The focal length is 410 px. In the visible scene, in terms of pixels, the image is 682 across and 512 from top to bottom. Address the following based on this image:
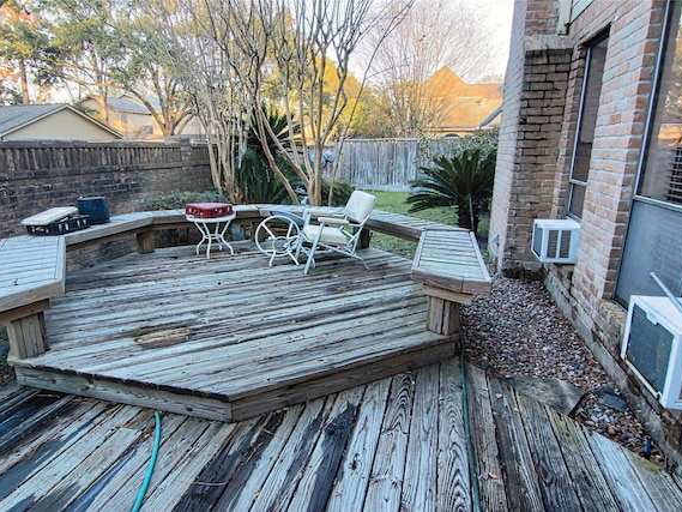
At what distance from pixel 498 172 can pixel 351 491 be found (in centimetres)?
429

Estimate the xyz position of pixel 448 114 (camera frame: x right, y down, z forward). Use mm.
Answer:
(4477, -5896, 17087)

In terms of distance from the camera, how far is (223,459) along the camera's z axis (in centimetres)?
175

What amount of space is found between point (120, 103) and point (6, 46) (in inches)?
518

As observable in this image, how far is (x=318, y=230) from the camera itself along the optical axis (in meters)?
3.71

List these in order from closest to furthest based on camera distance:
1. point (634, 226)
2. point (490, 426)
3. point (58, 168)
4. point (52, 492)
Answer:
point (52, 492) < point (490, 426) < point (634, 226) < point (58, 168)

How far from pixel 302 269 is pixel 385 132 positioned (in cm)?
1427

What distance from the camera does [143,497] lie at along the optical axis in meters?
1.54

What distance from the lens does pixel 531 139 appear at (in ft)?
13.2

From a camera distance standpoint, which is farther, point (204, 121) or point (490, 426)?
point (204, 121)

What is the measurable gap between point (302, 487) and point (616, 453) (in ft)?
4.60

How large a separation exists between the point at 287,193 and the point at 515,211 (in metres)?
3.16

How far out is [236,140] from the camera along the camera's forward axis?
6.75 m

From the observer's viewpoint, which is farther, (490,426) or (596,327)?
(596,327)

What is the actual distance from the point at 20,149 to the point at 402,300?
3.96m

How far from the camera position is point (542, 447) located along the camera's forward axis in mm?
1882

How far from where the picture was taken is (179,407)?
2019 mm

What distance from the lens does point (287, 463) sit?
174 cm

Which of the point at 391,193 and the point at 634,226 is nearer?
the point at 634,226

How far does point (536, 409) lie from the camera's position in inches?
85.1

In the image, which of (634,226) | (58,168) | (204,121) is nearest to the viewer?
(634,226)

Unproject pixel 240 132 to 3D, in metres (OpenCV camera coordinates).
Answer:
(-1.47, -1.80, 5.85)

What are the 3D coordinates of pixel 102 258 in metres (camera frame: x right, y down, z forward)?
(-3.03, 0.03, 5.02)
